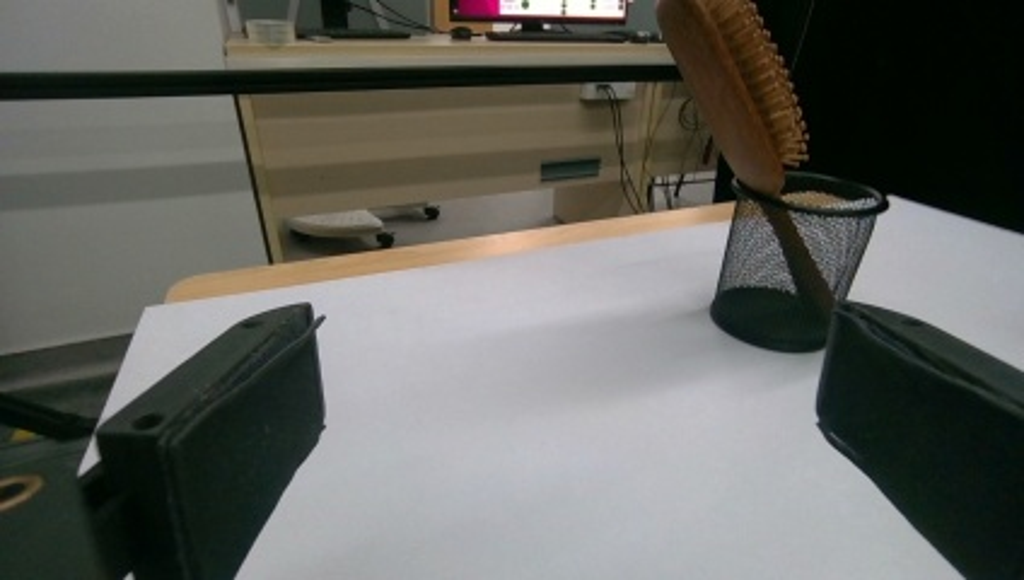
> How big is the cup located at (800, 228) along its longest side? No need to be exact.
12 cm, roughly.
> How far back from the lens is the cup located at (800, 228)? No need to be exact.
Depth: 31 cm.
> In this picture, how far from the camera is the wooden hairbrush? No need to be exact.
Looks like 27 cm.
